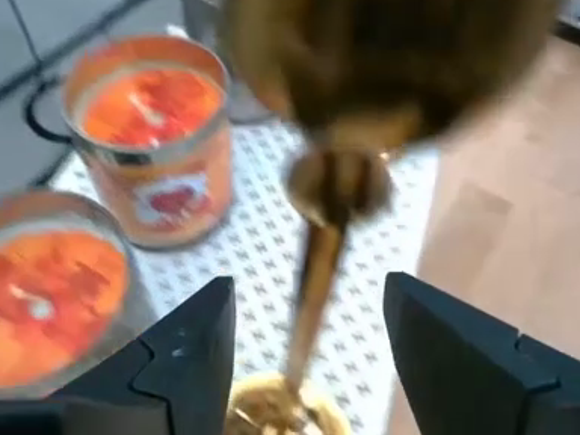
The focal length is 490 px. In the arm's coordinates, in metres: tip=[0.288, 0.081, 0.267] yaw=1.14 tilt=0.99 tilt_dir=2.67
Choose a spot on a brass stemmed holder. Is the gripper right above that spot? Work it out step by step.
Brass stemmed holder: at (284, 429)
Where the gripper would land: (306, 290)
Gap right in the picture ≈ 0.008 m (as if seen from straight overhead; perspective puts the point's pixel left of the landing spot)
Gap up in the picture ≈ -0.002 m
Picture right, in the arm's axes = (cos(yaw), sin(yaw)) = (cos(1.14), sin(1.14)) = (0.418, 0.909)
Picture up, in the arm's axes = (-sin(yaw), cos(yaw)) = (-0.909, 0.418)
Move = gap right · picture right + gap up · picture up = 0.008 · (0.418, 0.909) + (-0.002) · (-0.909, 0.418) = (0.005, 0.006) m
Target = tip + move = (0.288, 0.081) + (0.005, 0.006) = (0.293, 0.087) m
Length of the move = √(0.005² + 0.006²) = 0.008 m
Lined up (within 0.02 m)? 0.008 < 0.02, so yes
